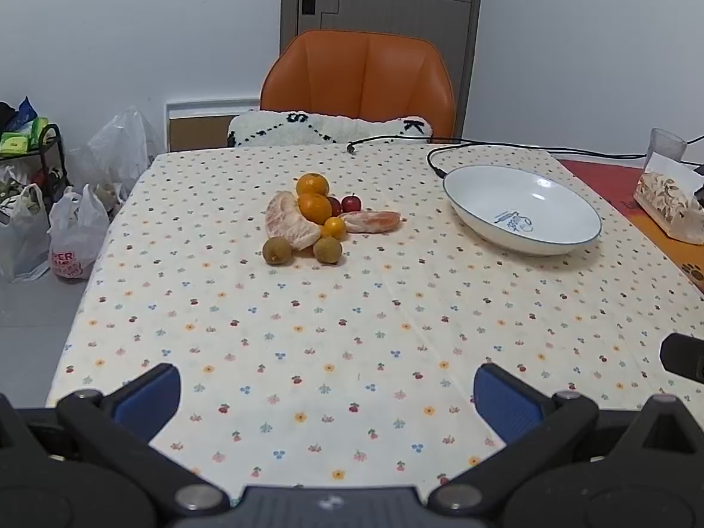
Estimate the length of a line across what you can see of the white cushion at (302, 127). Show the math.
Physical size ≈ 46.8 cm
Edge pixels: (228, 129), (430, 125)
Size in the image = √((430 − 228)² + (129 − 125)²) = 202 px
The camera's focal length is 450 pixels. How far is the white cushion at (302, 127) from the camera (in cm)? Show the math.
Depth = focal length × physical size ÷ size in the image = 450 × 46.8 ÷ 202 = 104.3 cm
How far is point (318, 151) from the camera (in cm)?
68.7
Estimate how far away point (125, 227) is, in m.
0.467
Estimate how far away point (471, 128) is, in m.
1.937
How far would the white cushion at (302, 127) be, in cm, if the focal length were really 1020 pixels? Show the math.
Depth = focal length × physical size ÷ size in the image = 1020 × 46.8 ÷ 202 = 236.3 cm
